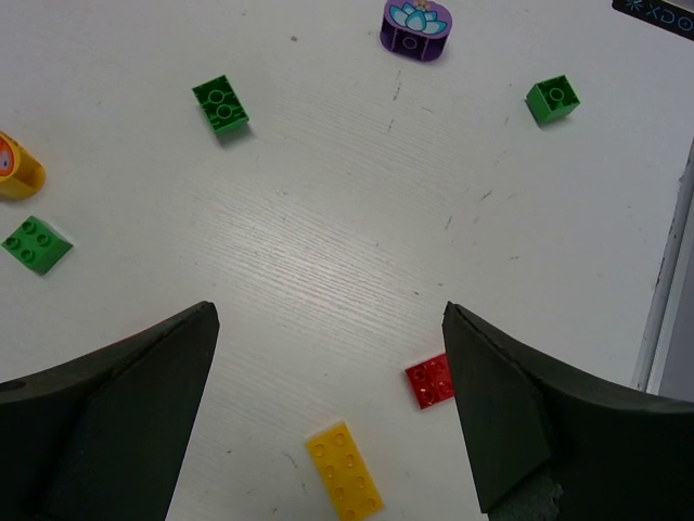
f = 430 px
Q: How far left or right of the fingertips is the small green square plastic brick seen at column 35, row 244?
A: Left by 23.9 cm.
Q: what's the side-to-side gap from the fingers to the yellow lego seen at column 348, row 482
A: Right by 0.7 cm.
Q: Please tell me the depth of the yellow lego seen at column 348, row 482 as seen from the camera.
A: Roughly 30.1 cm.
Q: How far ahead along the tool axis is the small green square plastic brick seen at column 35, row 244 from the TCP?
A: Roughly 13.8 cm.
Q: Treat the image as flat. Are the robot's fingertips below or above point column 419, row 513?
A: Above.
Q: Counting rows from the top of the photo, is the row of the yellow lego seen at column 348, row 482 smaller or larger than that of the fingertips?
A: Larger.
